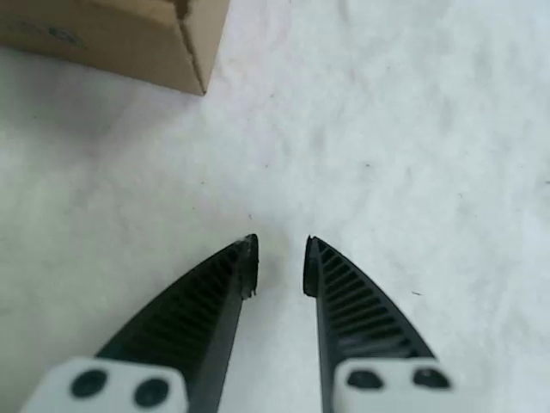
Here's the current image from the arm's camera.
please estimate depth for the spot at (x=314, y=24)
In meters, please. about 0.189 m
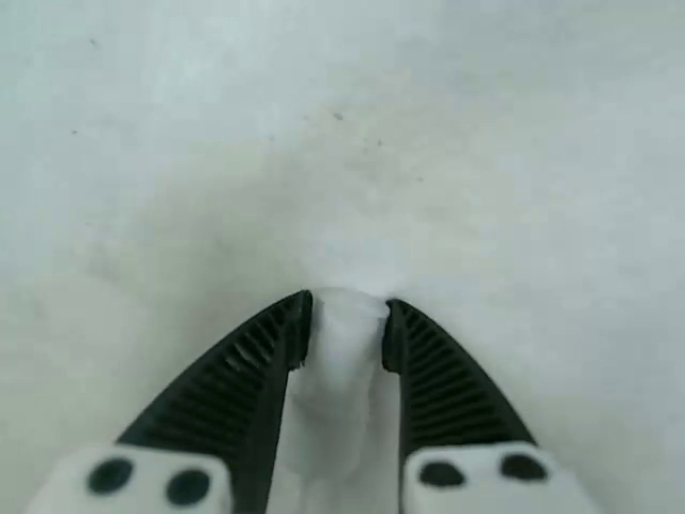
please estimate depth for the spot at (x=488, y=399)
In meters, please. about 0.096 m
